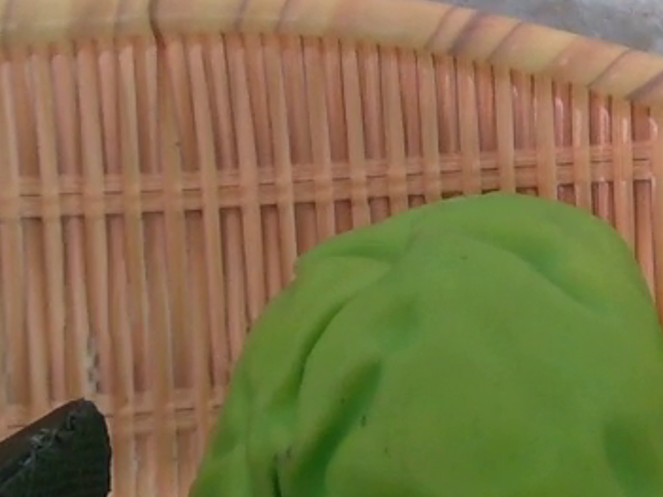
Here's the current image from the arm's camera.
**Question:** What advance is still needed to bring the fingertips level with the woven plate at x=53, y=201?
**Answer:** 4.0 centimeters.

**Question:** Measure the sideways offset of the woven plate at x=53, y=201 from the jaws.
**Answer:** Left 6.5 centimeters.

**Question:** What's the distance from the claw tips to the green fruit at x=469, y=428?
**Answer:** 2.5 centimeters.

